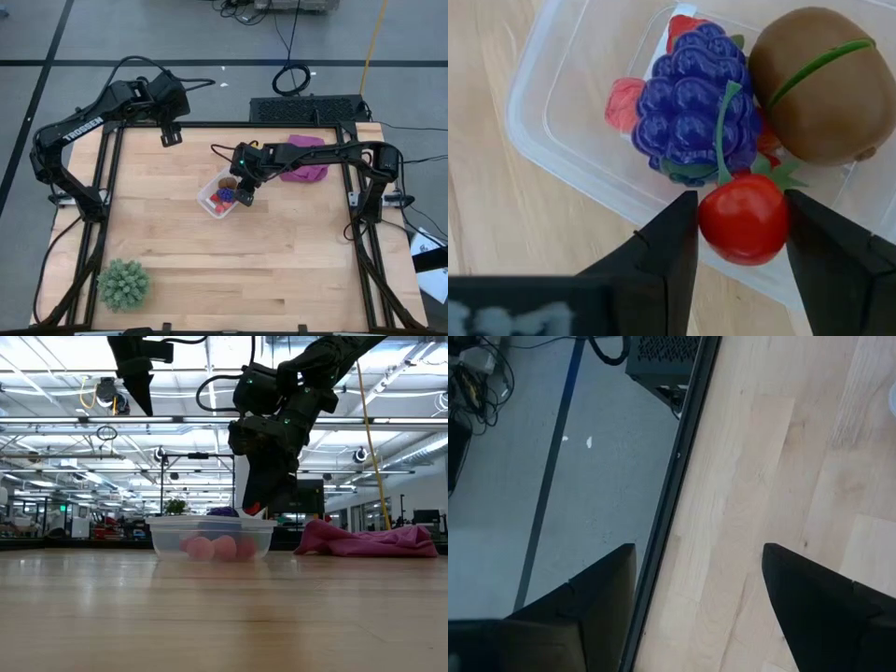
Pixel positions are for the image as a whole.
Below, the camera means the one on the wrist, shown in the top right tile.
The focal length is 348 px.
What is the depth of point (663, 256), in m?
0.065
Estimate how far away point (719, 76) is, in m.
0.121
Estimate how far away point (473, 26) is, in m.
0.234
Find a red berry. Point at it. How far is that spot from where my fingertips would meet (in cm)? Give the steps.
Where the fingertips would meet: at (740, 204), depth ≈ 10.9 cm
Red berry: at (744, 217), depth ≈ 9.2 cm
Forward = object depth − fingertip depth = 9.2 − 10.9 = -1.7 cm
Right of the fingertips ≈ -0.1 cm
Down from the fingertips ≈ 0.1 cm
Total distance = √(forward² + right² + down²) = √((-1.7)² + (-0.1)² + 0.1²) = 1.7 cm
